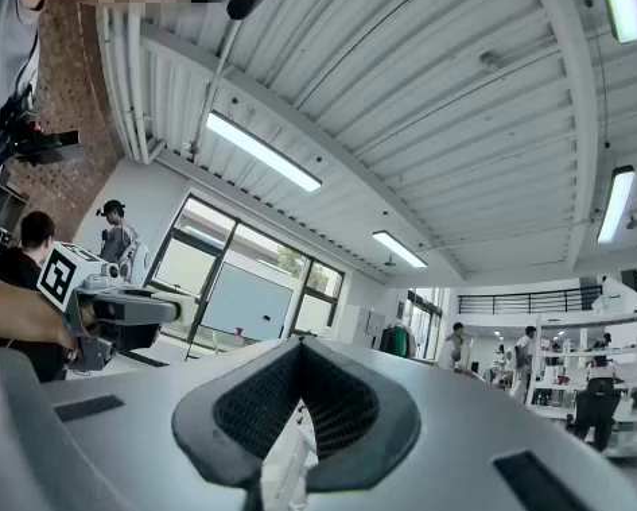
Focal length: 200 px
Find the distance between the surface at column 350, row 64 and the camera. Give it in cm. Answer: 107.6 centimetres
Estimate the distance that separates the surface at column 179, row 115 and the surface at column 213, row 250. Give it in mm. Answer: 2068 millimetres
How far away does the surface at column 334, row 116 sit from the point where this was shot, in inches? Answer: 60.1 inches
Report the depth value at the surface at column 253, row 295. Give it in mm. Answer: 2808 millimetres
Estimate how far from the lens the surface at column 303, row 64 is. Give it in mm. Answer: 1133 millimetres
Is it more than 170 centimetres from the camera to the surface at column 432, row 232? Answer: Yep
